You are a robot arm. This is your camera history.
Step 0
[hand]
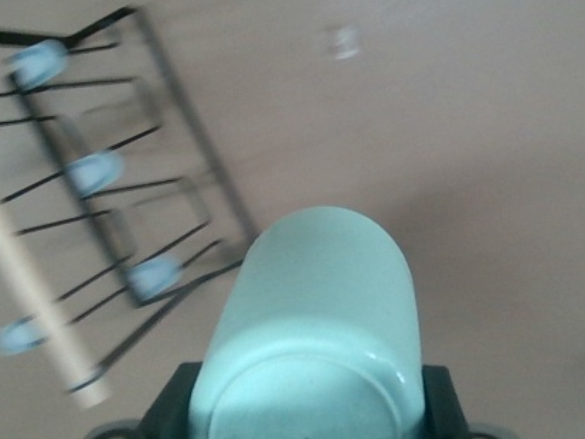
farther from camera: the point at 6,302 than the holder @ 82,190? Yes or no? Yes
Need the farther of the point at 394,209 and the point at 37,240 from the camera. The point at 37,240
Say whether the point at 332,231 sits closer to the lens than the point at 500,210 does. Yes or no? Yes
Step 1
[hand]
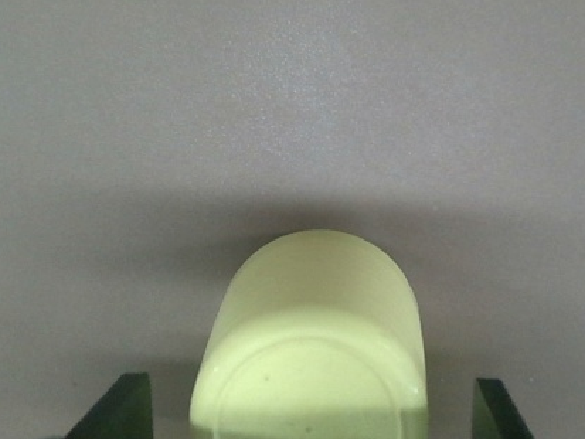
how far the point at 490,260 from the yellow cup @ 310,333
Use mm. 102 millimeters
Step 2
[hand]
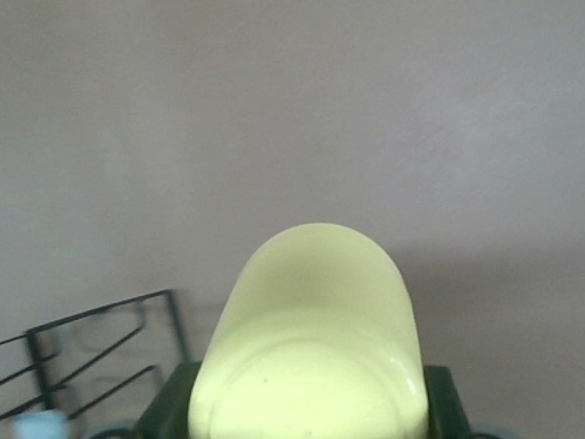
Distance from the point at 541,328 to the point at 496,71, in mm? 177 millimeters
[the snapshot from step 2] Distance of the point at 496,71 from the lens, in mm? 358 millimeters
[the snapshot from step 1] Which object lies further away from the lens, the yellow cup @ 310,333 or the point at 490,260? The point at 490,260
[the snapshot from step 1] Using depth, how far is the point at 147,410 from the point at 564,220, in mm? 156 millimeters
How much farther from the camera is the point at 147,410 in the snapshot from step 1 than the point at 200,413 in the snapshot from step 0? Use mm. 25 millimeters
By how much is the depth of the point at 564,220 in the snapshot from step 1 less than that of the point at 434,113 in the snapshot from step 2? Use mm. 175 millimeters
